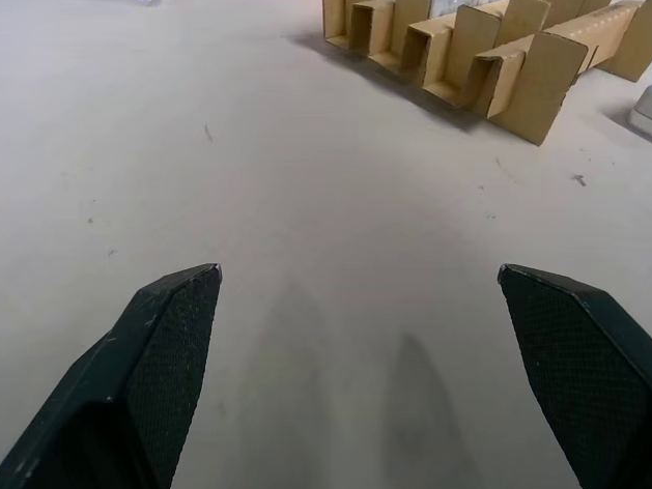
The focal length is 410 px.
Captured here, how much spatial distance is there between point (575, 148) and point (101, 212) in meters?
0.22

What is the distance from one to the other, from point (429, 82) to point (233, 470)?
0.685ft

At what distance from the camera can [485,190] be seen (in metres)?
0.18

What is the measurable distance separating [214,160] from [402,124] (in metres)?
0.10

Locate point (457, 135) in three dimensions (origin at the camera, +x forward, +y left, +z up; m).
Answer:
(0.209, -0.067, 0.056)

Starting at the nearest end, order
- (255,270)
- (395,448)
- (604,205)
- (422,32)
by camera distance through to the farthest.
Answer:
(395,448) < (255,270) < (604,205) < (422,32)

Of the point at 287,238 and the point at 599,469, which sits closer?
the point at 599,469

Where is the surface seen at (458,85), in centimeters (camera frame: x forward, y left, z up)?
(22.9, -7.4, 8.9)

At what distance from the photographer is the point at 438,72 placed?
0.738 feet

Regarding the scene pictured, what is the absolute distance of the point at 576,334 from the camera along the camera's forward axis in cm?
7.2

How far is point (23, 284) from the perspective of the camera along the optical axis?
0.415 feet

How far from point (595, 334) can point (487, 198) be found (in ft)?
0.37

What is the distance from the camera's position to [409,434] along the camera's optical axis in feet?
0.33

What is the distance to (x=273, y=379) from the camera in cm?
11.0

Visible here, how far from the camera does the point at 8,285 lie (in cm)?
12.6

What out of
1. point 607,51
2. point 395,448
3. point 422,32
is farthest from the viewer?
point 607,51

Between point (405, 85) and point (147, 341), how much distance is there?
22.8cm

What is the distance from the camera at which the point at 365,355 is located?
0.381 ft

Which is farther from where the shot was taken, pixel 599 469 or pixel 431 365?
pixel 431 365

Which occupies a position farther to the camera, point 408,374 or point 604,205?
point 604,205

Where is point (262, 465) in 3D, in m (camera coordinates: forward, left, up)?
(0.094, 0.015, -0.052)

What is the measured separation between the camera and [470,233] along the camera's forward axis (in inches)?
6.03

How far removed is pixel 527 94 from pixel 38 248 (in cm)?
22.0
